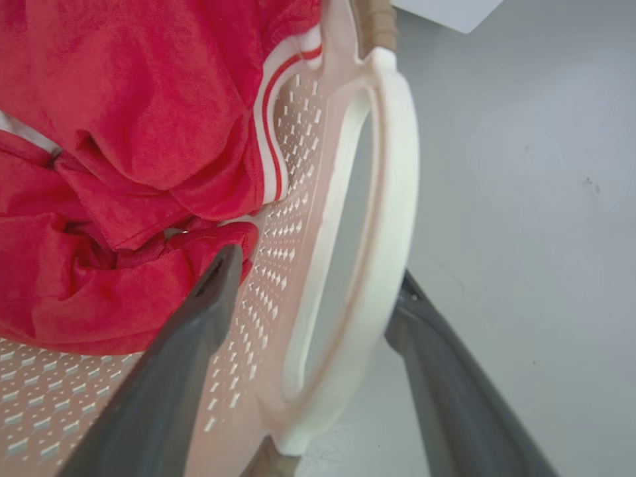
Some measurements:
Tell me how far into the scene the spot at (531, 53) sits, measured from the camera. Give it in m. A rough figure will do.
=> ~0.31 metres
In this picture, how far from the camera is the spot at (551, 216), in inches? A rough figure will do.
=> ~12 inches
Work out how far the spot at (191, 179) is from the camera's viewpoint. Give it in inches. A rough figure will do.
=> ~7 inches
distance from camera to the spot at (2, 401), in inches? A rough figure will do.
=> ~6 inches
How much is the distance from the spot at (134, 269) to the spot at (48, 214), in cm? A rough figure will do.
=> ~6 centimetres
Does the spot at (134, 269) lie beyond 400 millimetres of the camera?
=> No
